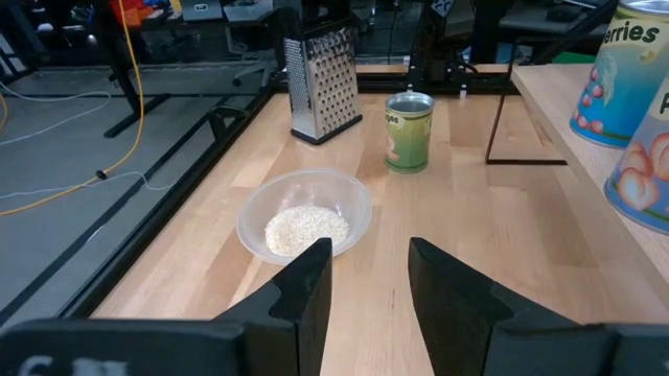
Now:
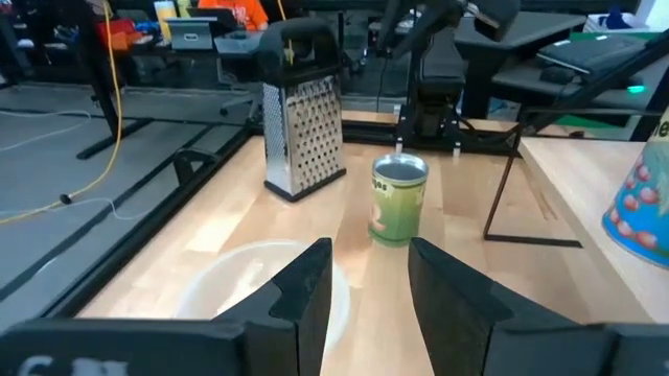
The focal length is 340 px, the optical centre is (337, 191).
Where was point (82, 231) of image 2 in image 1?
[120, 202]
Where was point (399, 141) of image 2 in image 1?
[410, 87]
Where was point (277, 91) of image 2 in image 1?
[298, 44]
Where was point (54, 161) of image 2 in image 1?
[85, 141]
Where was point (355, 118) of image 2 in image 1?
[369, 71]
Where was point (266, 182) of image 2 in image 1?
[292, 130]
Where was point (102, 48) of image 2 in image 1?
[118, 25]
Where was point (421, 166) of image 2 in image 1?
[428, 101]
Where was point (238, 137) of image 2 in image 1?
[262, 95]
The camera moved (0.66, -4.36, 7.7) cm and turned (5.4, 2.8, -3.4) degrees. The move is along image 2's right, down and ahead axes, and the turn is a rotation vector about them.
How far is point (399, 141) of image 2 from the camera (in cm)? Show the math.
In image 1: (410, 87)
Lens distortion: small
Corrected for the turn = (410, 87) rotated by (-5.4, -2.8, 3.4) degrees = (396, 126)
Shift in y = 126 − 141 = -15 px
Pixels from centre = 126 − 191 = -65 px
Depth = (focal length × move down − pixels from centre × move ahead) / shift = (340 × (-4.36) − (-65) × 7.7) / (-15) = (-1482.4 − (-500.5)) / (-15) = -981.9 / (-15) = 65.5 cm
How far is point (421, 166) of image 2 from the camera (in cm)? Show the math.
In image 1: (428, 101)
Lens distortion: small
Corrected for the turn = (428, 101) rotated by (-5.4, -2.8, 3.4) degrees = (413, 140)
Shift in y = 140 − 166 = -26 px
Pixels from centre = 140 − 191 = -51 px
Depth = (focal length × move down − pixels from centre × move ahead) / shift = (340 × (-4.36) − (-51) × 7.7) / (-26) = (-1482.4 − (-392.7)) / (-26) = -1089.7 / (-26) = 41.9 cm
